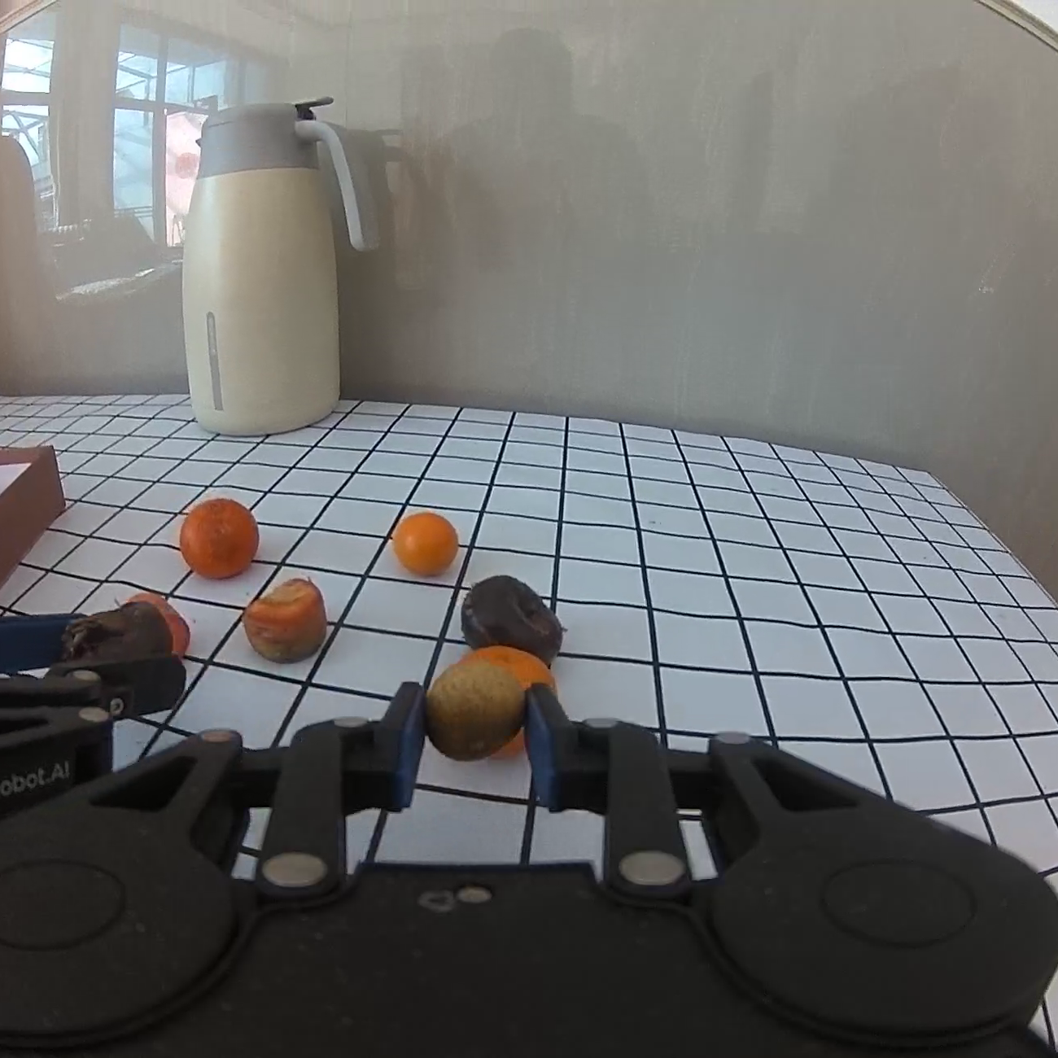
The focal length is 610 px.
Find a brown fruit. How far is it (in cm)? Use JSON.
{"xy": [285, 626], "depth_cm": 23.3}
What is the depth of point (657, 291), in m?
0.473
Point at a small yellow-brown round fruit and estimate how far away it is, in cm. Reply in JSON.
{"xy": [474, 699], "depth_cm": 13.3}
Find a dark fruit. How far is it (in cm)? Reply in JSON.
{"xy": [501, 611], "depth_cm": 23.0}
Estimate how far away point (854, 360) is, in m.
0.462
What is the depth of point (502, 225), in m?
0.467
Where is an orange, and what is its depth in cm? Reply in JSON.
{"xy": [216, 538], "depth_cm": 27.5}
